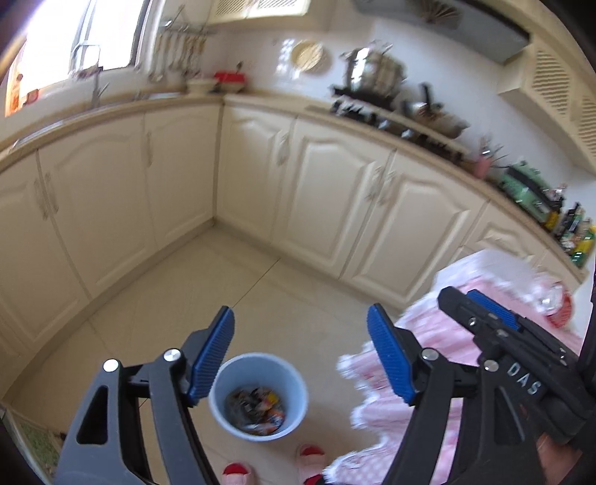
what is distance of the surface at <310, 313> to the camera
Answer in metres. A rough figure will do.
1.04 m
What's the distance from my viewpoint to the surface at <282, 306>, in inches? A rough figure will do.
41 in
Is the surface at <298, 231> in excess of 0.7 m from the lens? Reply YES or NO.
YES
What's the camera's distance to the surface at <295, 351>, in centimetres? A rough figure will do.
87 cm
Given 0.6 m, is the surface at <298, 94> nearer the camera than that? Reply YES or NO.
NO
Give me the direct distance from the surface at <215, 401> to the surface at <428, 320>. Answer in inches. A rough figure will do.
20 in
